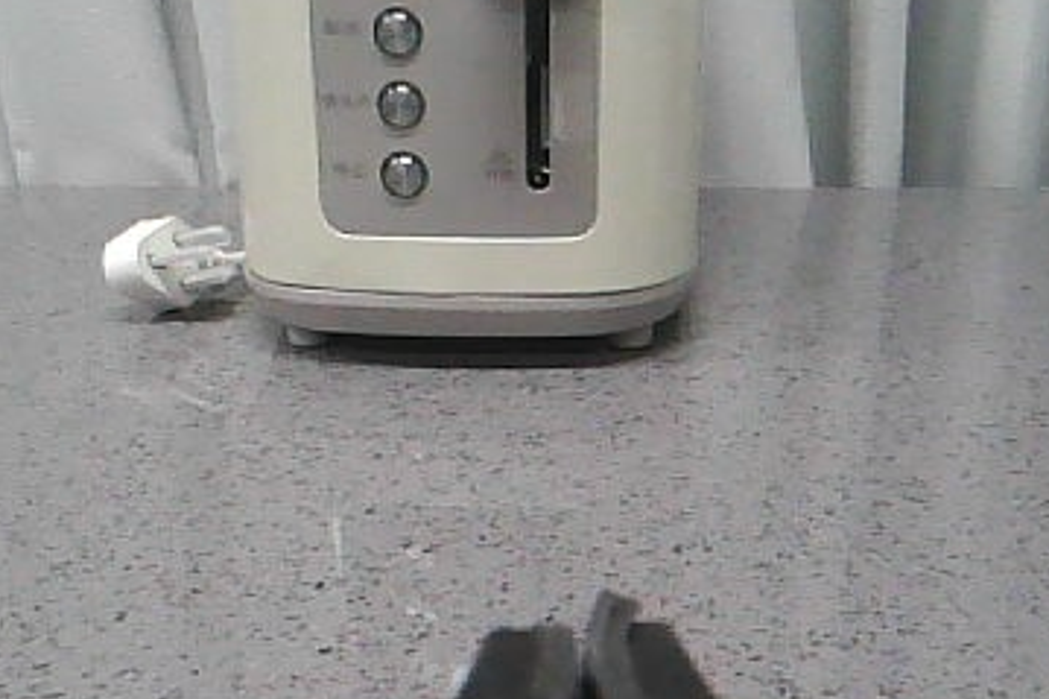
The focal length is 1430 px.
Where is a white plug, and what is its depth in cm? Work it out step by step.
Location: (168, 264)
Opposite edges: (114, 288), (226, 232)
Apparent size = sqrt((226 - 114)^2 + (288 - 232)^2) = 125 px
Actual size: about 4.2 cm
Distance from the camera = focal length * actual size / apparent size = 1430 * 4.2 / 125 = 48.0 cm
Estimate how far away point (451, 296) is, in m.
0.44
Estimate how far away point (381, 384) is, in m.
0.44
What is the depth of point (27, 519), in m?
0.36
